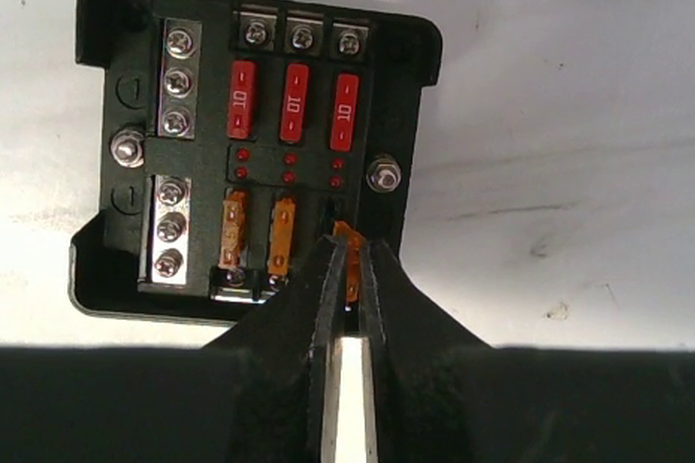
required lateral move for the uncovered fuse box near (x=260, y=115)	left
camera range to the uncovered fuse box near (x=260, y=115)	5.9 inches
